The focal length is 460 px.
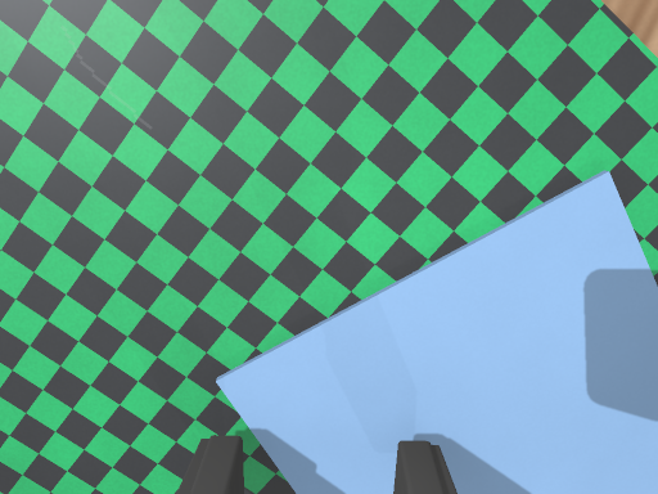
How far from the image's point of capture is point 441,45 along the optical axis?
10.0cm

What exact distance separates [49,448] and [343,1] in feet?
0.452

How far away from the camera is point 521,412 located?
12.1cm

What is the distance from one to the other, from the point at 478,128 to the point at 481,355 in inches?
2.21

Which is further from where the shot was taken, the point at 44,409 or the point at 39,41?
the point at 44,409

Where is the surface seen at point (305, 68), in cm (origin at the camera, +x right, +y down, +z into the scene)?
(-0.5, -3.9, 10.1)

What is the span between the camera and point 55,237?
0.112 metres

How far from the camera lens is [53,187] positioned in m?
0.109

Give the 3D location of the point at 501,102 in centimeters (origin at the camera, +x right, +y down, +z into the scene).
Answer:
(3.9, -3.2, 10.3)

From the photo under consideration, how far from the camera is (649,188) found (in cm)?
10.8

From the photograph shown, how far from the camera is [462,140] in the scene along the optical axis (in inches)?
4.14

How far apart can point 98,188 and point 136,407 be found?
59 mm

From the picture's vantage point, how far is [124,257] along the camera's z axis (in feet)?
0.371

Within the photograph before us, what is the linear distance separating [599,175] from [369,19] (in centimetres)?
6.3

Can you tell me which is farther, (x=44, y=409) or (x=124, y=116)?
(x=44, y=409)

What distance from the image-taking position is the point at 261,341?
0.389 feet
